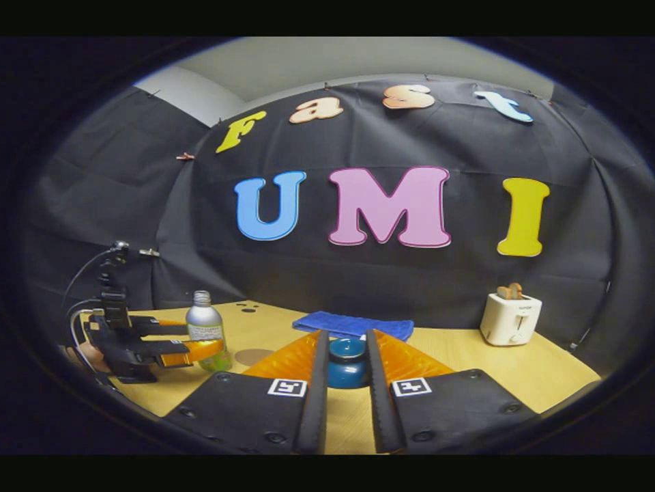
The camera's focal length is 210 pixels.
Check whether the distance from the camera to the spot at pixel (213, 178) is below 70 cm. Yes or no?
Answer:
No
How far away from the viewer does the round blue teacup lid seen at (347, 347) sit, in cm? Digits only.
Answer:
11.9
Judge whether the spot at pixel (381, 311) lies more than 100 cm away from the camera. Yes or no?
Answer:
No
